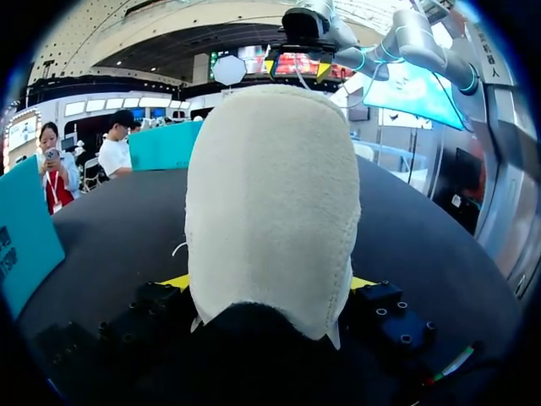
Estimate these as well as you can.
Pixel (166, 230) closer than pixel (181, 267)?
Answer:
No.
how far is it pixel (238, 305) to pixel (380, 106)
I need it in millimetres.
Answer:
1797 millimeters.
Say whether pixel (151, 97) is located less than 10000 millimeters from the camera that shot this.
Answer:
Yes.
Could you estimate how far pixel (186, 91) is from the camera, in millimetres?
Answer:
5920 millimeters.
Need to know how much deeper pixel (380, 106) is than pixel (238, 305). I need it in millimetres.
Answer:
1139 millimeters.
What's the depth of pixel (129, 244) in this frame, in millimetres?
Answer:
160 millimeters.
